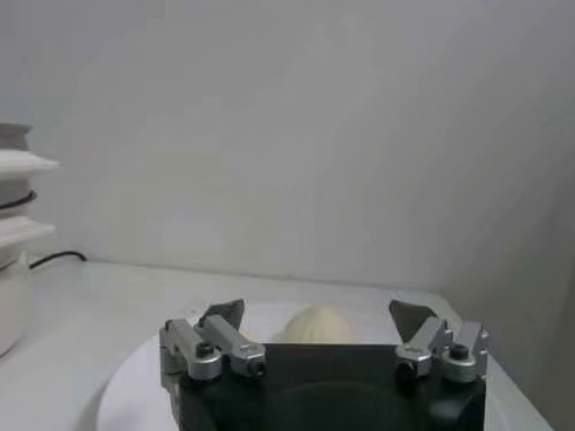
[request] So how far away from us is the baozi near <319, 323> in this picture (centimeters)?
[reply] 36.6
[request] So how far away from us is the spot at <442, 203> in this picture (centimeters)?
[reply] 60.1
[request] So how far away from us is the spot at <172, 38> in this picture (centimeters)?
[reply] 59.6
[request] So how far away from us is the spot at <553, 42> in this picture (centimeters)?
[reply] 54.3
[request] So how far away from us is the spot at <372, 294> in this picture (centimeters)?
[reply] 60.6
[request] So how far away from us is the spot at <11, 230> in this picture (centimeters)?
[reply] 33.3
